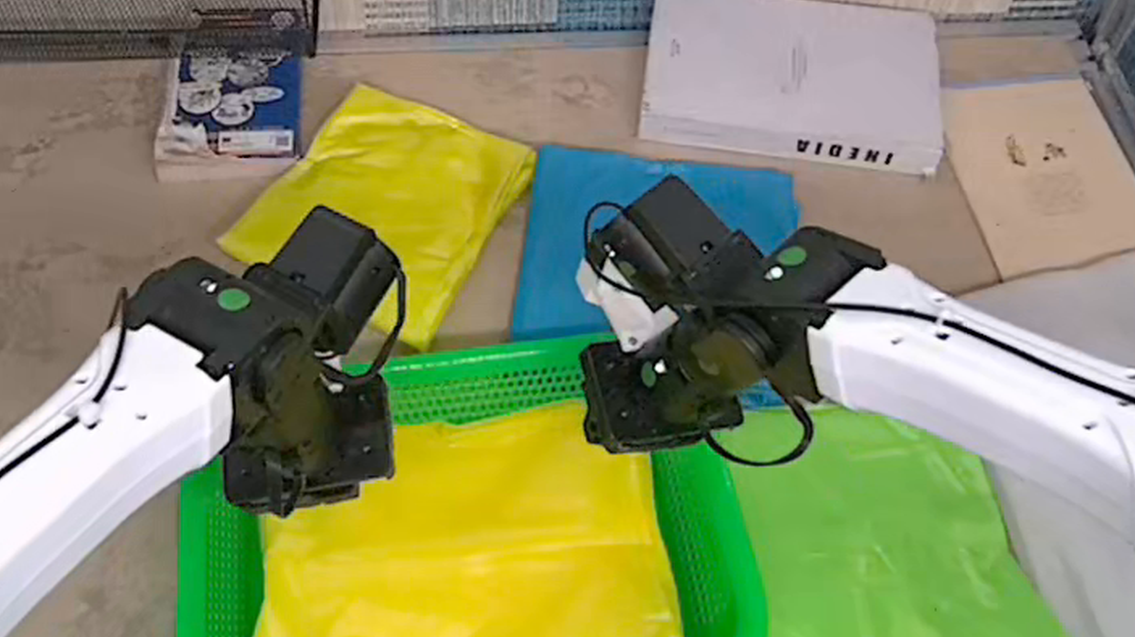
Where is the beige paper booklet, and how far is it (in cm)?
(1047, 176), 111.9 cm
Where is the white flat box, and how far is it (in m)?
(835, 84), 1.147 m
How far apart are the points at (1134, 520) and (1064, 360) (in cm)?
7.4
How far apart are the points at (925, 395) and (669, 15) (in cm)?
69.5
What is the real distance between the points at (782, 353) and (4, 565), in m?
0.374
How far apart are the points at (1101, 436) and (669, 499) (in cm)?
45.1
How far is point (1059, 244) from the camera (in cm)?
106.4
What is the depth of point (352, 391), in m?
0.747
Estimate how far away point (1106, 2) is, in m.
1.233
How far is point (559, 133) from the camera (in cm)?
116.2
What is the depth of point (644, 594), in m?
0.809
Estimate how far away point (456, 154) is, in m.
1.102
